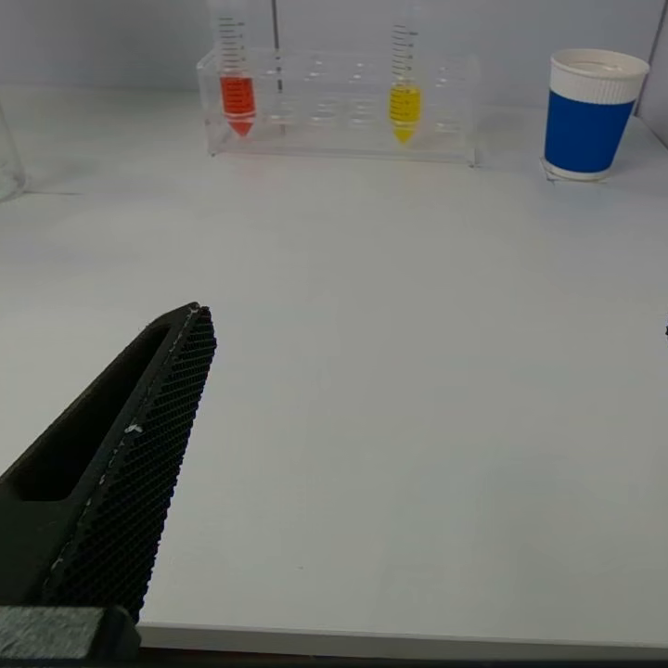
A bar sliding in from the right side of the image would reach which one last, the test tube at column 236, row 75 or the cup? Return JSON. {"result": "the test tube"}
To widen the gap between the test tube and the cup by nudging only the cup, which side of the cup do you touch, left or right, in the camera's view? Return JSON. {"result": "left"}
